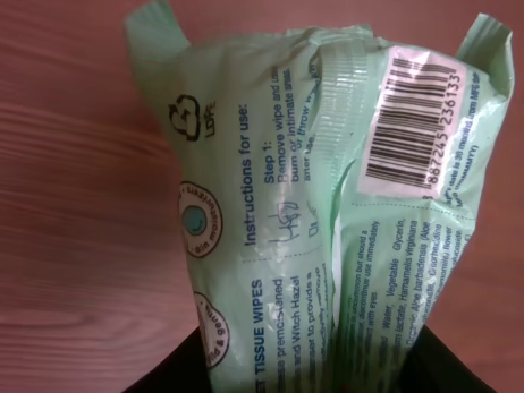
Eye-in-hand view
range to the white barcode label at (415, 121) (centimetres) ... 6.8
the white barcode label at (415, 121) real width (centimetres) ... 1.5
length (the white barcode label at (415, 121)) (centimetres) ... 2.7
